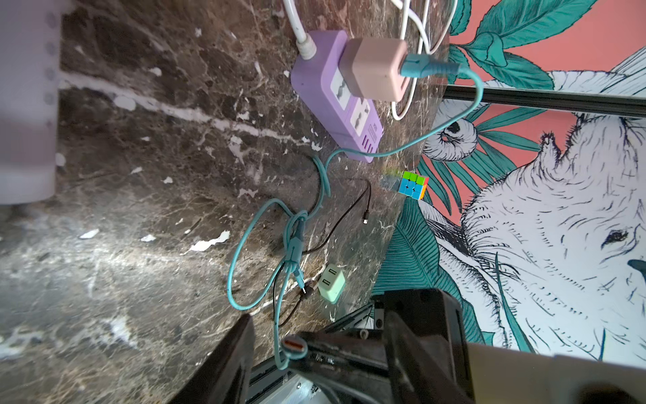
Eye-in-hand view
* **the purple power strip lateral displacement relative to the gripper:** 2.8 centimetres right.
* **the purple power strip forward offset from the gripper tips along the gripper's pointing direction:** 16.3 centimetres.
